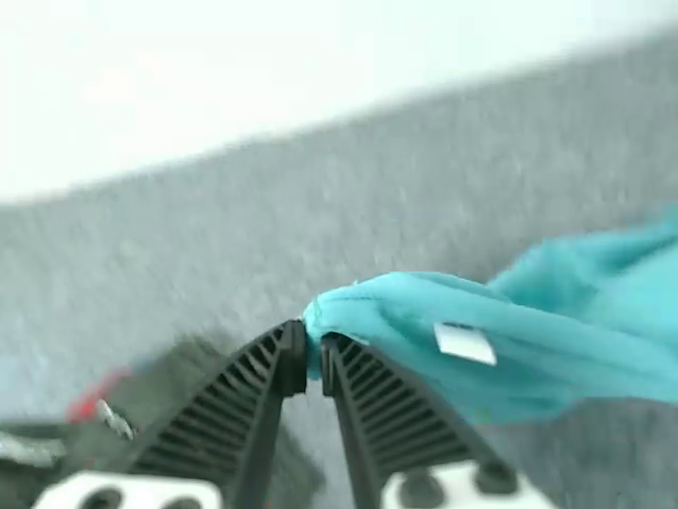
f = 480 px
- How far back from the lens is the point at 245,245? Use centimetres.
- around 36.9 centimetres
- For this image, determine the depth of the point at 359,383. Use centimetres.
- around 10.8 centimetres
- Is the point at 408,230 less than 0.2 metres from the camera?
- no
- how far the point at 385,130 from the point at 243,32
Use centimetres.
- around 13.7 centimetres
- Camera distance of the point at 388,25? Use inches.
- around 15.5 inches
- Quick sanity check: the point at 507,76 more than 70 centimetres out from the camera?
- no
